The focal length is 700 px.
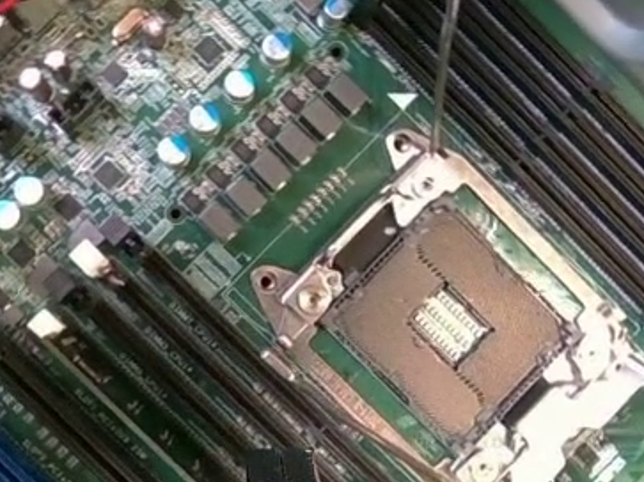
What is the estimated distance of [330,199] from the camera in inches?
8.11

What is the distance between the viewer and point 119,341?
7.47 inches

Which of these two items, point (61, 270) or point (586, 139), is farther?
point (586, 139)

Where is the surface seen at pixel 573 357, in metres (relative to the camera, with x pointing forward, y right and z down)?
(0.213, 0.073, 0.034)

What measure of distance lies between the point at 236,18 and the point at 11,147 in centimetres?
7.5

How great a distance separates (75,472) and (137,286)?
57 millimetres

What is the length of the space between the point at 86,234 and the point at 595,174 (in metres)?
0.15

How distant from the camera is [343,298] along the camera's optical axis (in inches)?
7.97

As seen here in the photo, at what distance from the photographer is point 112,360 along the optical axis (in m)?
0.19

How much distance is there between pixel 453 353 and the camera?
0.21 metres

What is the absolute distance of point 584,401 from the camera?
207 mm

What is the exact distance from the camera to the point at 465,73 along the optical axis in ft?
0.69

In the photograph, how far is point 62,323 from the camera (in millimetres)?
173

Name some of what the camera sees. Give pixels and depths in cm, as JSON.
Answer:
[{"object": "CPU socket", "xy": [433, 309], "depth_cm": 20.9}]

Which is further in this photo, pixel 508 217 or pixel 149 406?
pixel 508 217

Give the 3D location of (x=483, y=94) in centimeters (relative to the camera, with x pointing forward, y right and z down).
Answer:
(21.3, 4.6, -4.2)

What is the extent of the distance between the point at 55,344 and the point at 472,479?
0.412ft
